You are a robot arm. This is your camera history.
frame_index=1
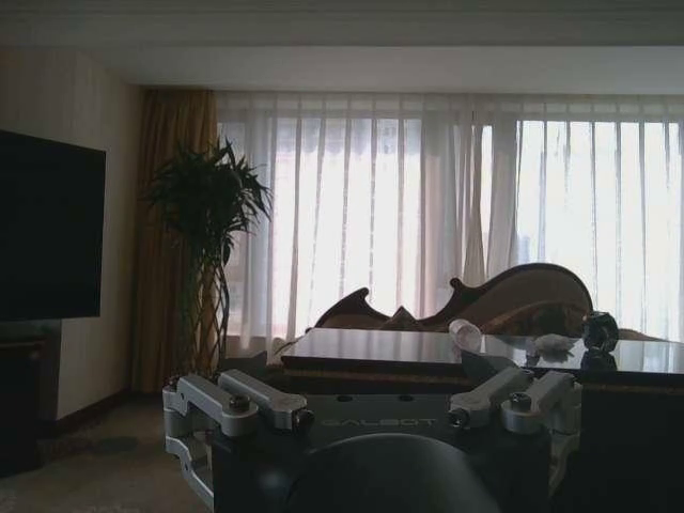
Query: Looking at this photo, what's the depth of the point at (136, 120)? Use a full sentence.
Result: The depth of the point at (136, 120) is 3.04 m.
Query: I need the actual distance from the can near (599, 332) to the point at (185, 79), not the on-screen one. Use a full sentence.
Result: The distance of the can near (599, 332) from the point at (185, 79) is about 2.88 m.
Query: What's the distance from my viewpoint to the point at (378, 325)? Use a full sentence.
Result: The distance between the camera and the point at (378, 325) comes out to 2.48 m.
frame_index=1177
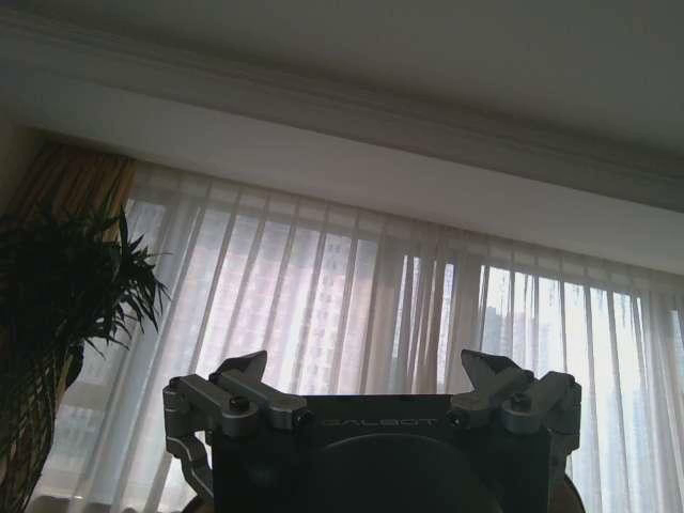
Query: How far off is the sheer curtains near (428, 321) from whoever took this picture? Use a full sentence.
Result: Seen from the camera, the sheer curtains near (428, 321) lie at a depth of 2.58 m.
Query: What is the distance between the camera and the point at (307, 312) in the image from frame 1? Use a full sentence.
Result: The picture puts the point at (307, 312) in the image from frame 1 at a depth of 3.18 m.
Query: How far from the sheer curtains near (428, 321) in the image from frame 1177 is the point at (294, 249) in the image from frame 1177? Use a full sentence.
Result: As the crow flies, the point at (294, 249) in the image from frame 1177 to the sheer curtains near (428, 321) in the image from frame 1177 is 0.93 m.
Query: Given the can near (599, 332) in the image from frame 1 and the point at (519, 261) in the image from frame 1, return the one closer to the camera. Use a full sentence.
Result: Between the can near (599, 332) in the image from frame 1 and the point at (519, 261) in the image from frame 1, the one that comes first in depth is the can near (599, 332) in the image from frame 1.
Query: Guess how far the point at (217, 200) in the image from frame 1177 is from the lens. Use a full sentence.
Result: Along the camera's viewing axis, the point at (217, 200) in the image from frame 1177 is 2.64 m out.
